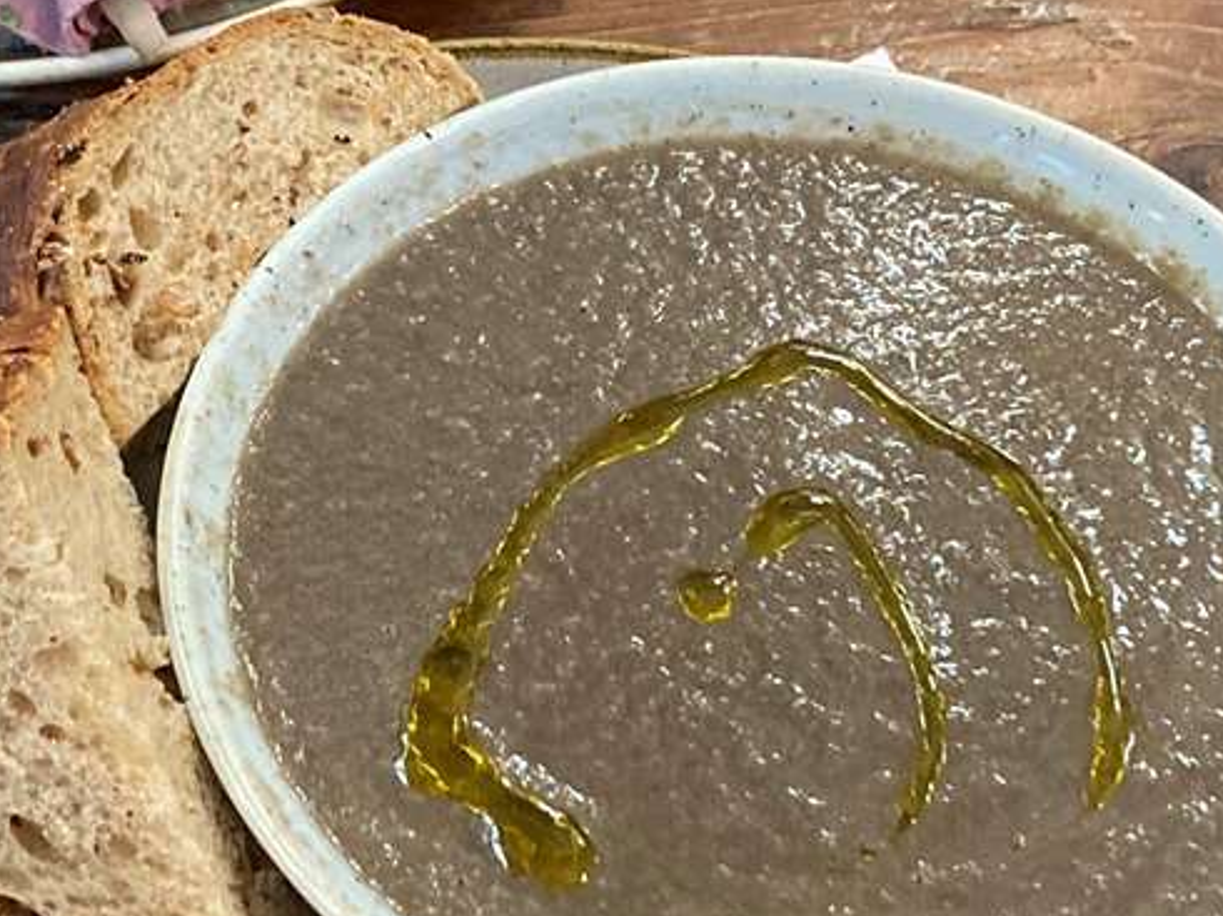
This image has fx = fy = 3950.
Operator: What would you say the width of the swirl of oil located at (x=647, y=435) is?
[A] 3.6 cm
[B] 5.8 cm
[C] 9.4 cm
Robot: C
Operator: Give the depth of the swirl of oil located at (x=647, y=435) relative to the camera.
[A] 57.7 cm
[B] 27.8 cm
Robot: A
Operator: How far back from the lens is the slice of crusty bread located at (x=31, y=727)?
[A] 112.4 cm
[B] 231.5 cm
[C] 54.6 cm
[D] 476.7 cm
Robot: C
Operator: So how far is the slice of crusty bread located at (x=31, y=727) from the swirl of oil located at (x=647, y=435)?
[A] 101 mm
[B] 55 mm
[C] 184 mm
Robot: A
